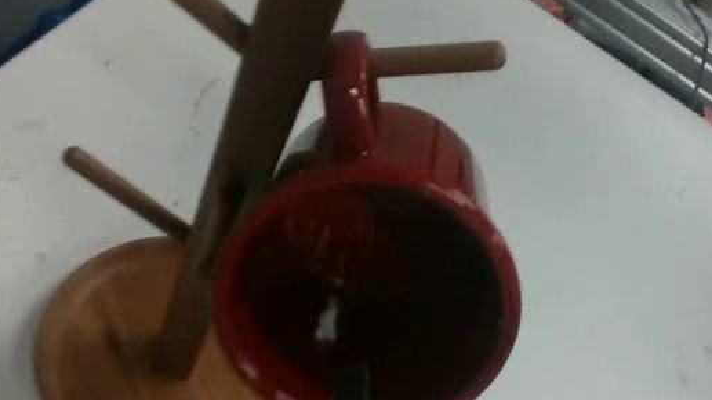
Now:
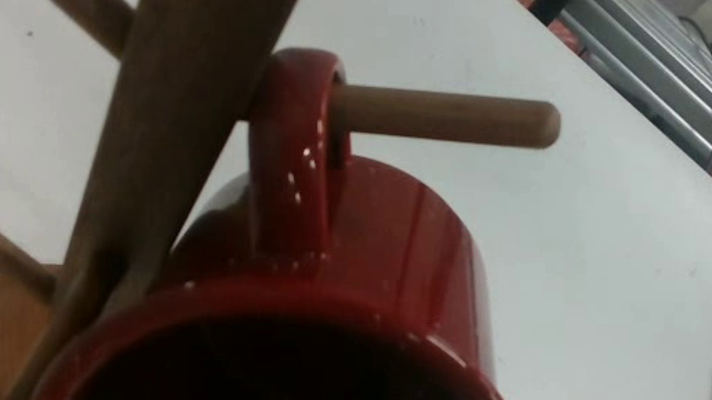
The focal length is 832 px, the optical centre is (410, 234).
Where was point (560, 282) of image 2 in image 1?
[564, 214]
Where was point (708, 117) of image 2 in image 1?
[688, 60]
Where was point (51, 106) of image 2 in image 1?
[133, 119]
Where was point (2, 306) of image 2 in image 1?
[125, 273]
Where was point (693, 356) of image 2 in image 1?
[687, 264]
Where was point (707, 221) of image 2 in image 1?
[690, 150]
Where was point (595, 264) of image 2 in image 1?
[592, 196]
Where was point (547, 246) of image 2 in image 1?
[549, 186]
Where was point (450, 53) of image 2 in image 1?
[446, 34]
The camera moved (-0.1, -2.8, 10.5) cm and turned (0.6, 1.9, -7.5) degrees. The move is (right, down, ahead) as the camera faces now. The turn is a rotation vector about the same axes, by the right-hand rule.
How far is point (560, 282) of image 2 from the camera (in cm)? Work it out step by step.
Same point in image 1: (564, 214)
Lens distortion: small
Corrected for the turn = (564, 214) rotated by (-0.6, -1.9, 7.5) degrees = (536, 241)
Shift in y = 241 - 282 = -41 px
Pixels from centre = 241 - 234 = 7 px
Depth = (focal length * move down - pixels from centre * move ahead) / shift = (832 * (-2.8) - 7 * 10.5) / (-41) = (-2329.6 - 73.5) / (-41) = -2403.1 / (-41) = 58.6 cm
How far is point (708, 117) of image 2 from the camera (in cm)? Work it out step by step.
Same point in image 1: (688, 60)
Lens distortion: small
Corrected for the turn = (688, 60) rotated by (-0.6, -1.9, 7.5) degrees = (677, 106)
Shift in x = 677 - 708 = -31 px
Pixels from centre = 677 - 410 = 267 px
Depth = (focal length * move right - pixels from centre * move ahead) / shift = (832 * (-0.1) - 267 * 10.5) / (-31) = (-83.2 - 2803.5) / (-31) = -2886.7 / (-31) = 93.1 cm
